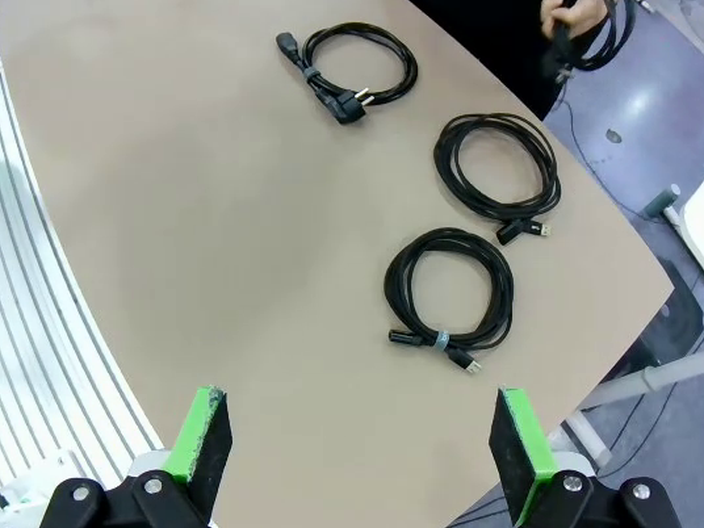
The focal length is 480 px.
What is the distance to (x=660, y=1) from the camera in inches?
96.87

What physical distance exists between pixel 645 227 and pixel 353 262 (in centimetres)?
164.1

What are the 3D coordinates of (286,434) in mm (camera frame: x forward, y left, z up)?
(419, 60, -157)

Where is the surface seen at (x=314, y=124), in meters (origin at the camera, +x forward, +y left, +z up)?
(0.555, 0.045, 0.168)

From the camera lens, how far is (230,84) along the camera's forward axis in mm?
568

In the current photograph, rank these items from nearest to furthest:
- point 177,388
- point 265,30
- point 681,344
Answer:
point 177,388, point 265,30, point 681,344

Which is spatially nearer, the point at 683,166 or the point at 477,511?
the point at 477,511

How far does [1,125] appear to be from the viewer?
0.689 metres

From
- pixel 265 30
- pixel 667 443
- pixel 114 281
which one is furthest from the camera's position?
pixel 667 443

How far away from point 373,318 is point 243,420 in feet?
0.530

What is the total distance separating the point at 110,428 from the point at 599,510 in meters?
0.594

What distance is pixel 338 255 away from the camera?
1.616 ft

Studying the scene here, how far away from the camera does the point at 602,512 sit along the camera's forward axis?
84 millimetres

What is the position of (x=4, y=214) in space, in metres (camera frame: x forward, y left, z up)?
(0.622, 0.560, 0.085)

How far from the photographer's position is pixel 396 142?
55.6cm

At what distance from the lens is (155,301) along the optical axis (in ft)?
1.487

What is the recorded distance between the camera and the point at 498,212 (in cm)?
51.9

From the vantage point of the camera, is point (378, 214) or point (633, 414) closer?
point (378, 214)

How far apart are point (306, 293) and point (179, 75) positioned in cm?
34.8

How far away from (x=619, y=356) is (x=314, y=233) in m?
0.375

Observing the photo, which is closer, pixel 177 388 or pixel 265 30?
pixel 177 388

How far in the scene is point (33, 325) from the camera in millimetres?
565

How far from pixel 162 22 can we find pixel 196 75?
0.142 metres
